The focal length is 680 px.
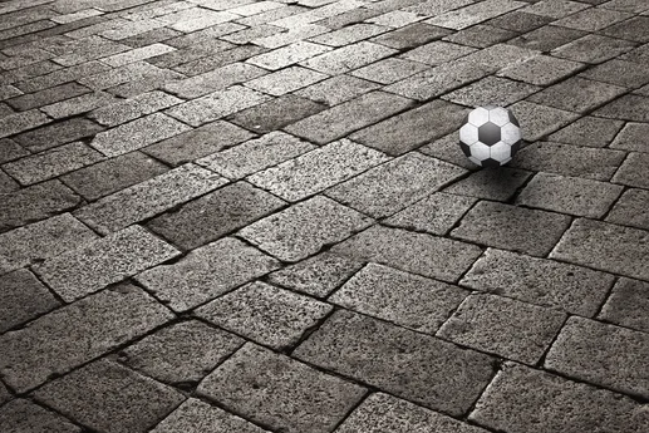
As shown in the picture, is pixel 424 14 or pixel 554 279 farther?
pixel 424 14

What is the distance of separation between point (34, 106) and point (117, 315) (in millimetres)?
2761

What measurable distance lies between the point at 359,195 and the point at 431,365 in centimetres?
132

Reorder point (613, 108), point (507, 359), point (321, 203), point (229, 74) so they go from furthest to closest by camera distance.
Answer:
point (229, 74) → point (613, 108) → point (321, 203) → point (507, 359)

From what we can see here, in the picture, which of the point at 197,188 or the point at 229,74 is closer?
the point at 197,188

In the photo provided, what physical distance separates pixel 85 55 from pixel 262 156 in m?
2.72

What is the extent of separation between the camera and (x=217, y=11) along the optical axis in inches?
269

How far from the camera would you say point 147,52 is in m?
5.96

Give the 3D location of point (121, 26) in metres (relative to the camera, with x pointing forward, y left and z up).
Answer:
(6.64, 2.00, 1.87)

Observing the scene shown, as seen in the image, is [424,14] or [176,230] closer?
[176,230]

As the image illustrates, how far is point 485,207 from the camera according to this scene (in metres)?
3.53

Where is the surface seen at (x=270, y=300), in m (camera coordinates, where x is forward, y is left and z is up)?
(3.03, 0.24, -0.37)

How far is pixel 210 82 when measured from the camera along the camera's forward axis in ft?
17.2

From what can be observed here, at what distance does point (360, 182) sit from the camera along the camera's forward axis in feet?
12.6

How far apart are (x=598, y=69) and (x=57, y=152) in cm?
381

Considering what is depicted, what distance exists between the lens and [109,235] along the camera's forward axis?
3552 mm

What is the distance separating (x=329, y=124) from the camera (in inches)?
176

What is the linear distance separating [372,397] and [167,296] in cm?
110

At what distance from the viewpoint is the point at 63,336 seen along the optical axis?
2.89 metres

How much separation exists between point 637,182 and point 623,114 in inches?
33.4

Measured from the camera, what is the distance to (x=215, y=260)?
3.31m

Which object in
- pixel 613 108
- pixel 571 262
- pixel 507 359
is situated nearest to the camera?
pixel 507 359

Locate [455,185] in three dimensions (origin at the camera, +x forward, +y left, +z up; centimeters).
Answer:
(376, -72, 17)
